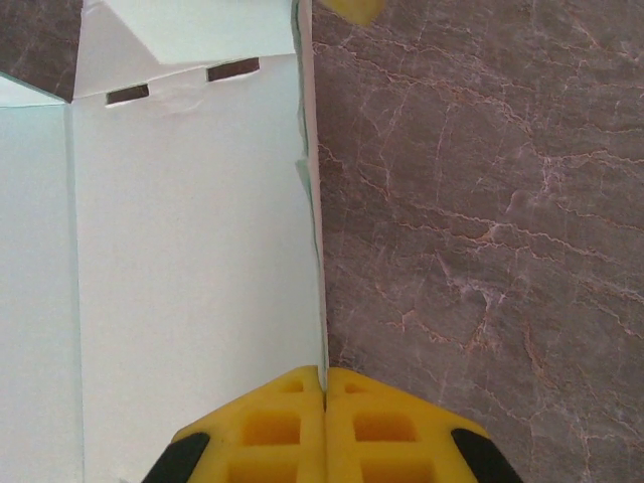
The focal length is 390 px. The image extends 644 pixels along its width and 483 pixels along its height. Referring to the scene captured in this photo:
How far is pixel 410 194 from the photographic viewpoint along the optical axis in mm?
182

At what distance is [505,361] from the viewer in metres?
0.171

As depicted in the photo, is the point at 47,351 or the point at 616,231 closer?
the point at 47,351

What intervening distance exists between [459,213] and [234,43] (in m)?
0.124

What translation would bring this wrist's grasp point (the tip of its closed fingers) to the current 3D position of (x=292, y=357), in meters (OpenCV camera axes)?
(-0.014, 0.012, 0.063)

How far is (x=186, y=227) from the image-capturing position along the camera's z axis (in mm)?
163

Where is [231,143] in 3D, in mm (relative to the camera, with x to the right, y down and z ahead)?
(-40, -40, 167)

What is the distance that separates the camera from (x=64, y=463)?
0.503ft

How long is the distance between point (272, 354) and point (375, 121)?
0.380 feet

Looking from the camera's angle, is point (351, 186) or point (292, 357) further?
point (351, 186)

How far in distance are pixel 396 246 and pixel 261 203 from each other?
0.063 m

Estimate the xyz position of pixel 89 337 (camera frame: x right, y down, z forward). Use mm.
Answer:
(-96, 40, 159)

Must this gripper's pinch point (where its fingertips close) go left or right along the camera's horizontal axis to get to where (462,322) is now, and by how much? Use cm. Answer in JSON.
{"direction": "right", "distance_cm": 6.0}

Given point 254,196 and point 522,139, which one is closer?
point 254,196

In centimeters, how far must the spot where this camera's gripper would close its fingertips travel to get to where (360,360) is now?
7.7

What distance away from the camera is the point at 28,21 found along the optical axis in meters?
0.185

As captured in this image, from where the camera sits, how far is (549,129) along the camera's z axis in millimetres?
193

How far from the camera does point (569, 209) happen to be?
18.6cm

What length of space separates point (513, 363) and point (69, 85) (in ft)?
0.777

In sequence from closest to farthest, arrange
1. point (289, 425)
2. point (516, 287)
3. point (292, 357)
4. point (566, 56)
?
point (289, 425) → point (292, 357) → point (516, 287) → point (566, 56)

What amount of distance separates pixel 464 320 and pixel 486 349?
0.016 meters

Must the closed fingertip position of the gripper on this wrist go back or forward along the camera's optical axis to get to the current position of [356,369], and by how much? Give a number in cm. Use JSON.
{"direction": "forward", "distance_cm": 7.3}

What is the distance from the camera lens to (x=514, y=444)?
0.165 meters

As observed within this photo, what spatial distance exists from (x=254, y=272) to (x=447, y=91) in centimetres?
12.8

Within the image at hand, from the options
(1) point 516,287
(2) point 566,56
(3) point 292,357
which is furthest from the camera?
(2) point 566,56

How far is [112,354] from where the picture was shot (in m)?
0.158

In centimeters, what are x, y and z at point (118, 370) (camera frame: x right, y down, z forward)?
(-8.4, 5.3, 15.7)
